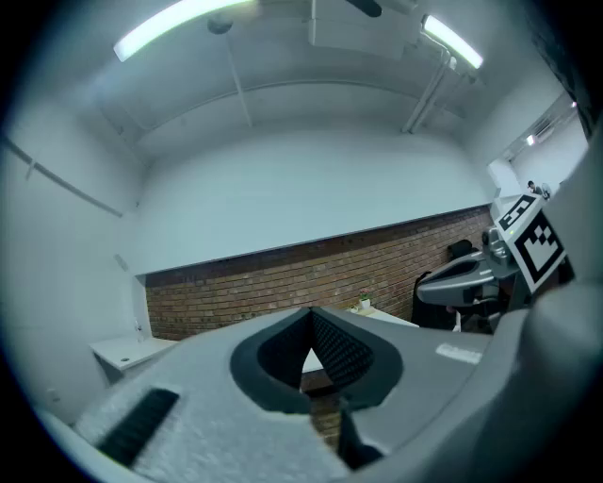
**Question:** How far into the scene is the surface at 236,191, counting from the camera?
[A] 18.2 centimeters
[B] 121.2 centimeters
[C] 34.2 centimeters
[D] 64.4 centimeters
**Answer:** B

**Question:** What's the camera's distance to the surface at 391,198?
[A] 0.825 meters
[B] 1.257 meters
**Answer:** B

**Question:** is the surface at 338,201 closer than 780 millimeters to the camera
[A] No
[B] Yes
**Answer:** A

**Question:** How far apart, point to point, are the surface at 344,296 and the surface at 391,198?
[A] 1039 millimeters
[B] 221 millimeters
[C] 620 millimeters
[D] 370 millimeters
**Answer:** A

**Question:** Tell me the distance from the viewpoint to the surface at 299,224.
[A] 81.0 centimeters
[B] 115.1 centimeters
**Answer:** B

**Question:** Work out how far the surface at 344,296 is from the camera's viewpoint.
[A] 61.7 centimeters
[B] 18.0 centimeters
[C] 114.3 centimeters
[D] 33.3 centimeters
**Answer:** C

